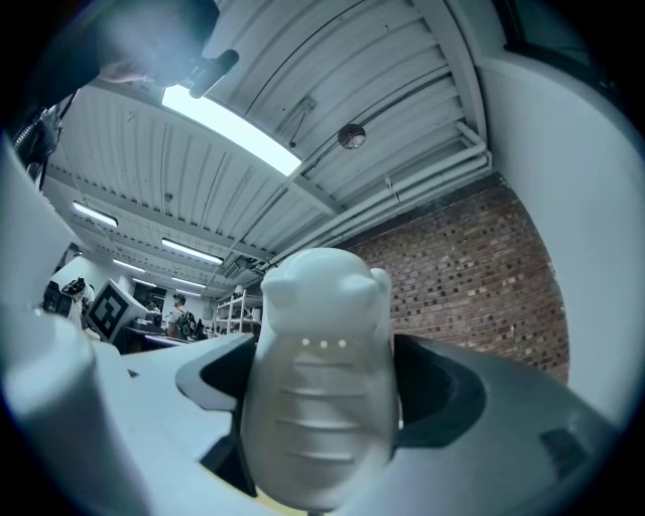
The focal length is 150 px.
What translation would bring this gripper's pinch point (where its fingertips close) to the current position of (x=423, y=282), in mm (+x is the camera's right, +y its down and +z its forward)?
(938, 159, 1140)

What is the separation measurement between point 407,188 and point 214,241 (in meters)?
2.936

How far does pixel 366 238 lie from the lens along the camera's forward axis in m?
1.863

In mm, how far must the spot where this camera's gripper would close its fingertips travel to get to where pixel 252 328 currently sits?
3676

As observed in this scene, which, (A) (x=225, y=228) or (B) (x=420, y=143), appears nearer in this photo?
(B) (x=420, y=143)

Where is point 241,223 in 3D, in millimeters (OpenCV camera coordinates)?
(-1303, -584, 2227)

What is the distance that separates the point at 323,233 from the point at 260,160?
1104 mm

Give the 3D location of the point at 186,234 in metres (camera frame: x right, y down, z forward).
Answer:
(-2.256, -0.423, 2.012)

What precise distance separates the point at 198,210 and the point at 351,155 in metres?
2.249

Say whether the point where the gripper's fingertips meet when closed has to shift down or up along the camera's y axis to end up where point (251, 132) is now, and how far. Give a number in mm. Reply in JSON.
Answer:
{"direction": "up", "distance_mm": 940}

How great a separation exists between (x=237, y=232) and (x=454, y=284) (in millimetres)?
3033

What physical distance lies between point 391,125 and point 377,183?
0.679 metres

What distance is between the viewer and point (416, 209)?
1484 mm

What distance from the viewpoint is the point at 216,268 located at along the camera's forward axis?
3.325 metres

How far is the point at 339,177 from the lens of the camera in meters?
1.583

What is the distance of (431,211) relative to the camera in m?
1.355

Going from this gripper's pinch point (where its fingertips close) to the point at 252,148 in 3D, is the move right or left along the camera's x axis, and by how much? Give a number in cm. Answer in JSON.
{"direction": "left", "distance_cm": 52.0}

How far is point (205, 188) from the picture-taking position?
1.549 metres

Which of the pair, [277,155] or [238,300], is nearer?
[277,155]

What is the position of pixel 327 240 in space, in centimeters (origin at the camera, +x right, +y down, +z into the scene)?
(5.6, -26.3, 204.5)

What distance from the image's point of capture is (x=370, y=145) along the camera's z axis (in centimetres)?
122.1

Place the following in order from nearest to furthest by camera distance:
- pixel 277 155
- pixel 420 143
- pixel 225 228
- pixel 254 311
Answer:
pixel 277 155 < pixel 420 143 < pixel 225 228 < pixel 254 311

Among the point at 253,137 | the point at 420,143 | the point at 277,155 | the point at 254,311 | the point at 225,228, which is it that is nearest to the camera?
the point at 253,137

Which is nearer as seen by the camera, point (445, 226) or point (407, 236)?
point (445, 226)

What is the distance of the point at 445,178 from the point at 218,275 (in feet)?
16.149

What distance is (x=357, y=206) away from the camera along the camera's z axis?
1504 mm

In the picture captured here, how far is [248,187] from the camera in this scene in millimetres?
1631
